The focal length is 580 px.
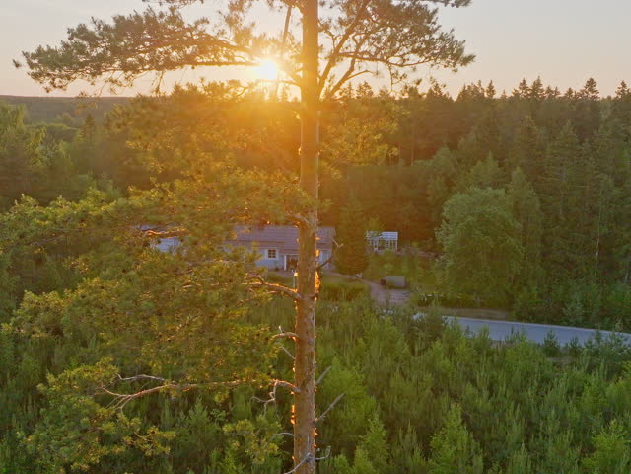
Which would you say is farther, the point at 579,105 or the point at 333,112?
the point at 579,105

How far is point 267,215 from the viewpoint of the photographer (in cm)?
695

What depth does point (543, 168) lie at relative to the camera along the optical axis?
142ft

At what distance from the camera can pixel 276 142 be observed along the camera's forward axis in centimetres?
831

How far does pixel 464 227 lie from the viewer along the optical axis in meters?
34.4

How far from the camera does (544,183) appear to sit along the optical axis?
4017 cm

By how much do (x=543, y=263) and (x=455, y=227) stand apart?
6643 mm

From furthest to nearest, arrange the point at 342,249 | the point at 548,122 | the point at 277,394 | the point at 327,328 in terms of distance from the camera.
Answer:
the point at 548,122 → the point at 342,249 → the point at 327,328 → the point at 277,394

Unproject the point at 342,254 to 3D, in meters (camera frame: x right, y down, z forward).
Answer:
(1.93, 1.23, 41.24)

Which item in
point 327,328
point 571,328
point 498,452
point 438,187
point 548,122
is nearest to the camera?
point 498,452

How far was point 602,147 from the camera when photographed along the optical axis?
3826 centimetres

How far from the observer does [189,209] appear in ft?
21.5

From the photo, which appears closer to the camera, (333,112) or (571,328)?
(333,112)

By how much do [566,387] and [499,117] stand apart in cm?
4858

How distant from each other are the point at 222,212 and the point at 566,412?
43.1 ft

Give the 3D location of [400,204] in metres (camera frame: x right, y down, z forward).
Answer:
(7.97, -3.00, 54.05)

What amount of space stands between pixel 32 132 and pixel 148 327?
119ft

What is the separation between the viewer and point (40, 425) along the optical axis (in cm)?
705

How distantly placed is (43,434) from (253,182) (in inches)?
150

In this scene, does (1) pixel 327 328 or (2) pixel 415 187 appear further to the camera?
(2) pixel 415 187

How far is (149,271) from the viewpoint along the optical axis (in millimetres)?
6325

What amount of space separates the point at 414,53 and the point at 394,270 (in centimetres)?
3888

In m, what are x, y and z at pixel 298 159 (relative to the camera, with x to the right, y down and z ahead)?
(-0.27, -1.22, 9.09)
